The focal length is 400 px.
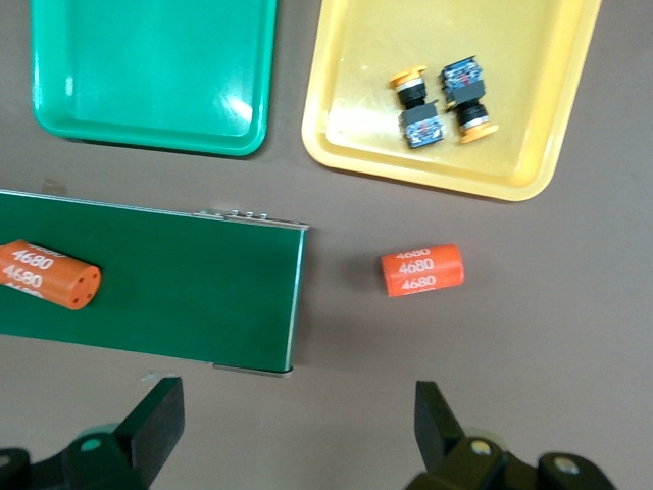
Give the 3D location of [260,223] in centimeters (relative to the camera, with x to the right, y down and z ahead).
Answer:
(-6.7, -2.3, 38.6)

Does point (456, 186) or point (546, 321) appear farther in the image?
point (546, 321)

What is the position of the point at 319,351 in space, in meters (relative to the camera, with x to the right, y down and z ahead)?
(-0.011, 0.127, 0.478)

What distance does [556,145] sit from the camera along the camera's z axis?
0.401 m

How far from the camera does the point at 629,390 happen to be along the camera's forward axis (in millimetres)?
469

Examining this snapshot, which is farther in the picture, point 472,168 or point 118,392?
point 118,392

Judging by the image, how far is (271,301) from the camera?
0.399 meters

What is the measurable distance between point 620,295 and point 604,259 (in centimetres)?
4.8

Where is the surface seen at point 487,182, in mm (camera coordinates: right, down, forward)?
(168, -68, 418)

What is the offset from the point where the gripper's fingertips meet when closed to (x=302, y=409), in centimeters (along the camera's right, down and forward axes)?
(-2.2, 14.4, 32.7)

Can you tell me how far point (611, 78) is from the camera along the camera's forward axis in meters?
0.414

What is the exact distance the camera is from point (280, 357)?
40.9 centimetres

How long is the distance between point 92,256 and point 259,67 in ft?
0.854

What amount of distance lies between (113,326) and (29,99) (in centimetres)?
27.8

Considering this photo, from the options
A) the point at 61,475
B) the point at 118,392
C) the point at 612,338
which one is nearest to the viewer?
the point at 61,475

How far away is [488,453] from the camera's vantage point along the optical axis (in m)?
0.101

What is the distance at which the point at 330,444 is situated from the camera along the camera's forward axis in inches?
19.57

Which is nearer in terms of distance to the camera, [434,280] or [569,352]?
[434,280]

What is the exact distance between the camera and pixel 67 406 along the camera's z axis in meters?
0.503

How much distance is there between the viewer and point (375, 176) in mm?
442

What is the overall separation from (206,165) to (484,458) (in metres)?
0.417

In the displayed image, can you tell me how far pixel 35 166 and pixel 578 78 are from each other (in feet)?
1.967

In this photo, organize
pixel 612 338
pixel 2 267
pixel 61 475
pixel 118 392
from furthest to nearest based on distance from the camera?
1. pixel 118 392
2. pixel 612 338
3. pixel 2 267
4. pixel 61 475

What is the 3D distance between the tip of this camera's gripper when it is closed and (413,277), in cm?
27.5

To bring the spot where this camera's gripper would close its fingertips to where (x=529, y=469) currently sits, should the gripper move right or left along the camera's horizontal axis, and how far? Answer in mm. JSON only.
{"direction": "right", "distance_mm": 64}

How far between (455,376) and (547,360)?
0.360ft

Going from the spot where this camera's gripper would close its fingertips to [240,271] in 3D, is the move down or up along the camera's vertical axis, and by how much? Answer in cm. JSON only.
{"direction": "up", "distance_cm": 3.5}
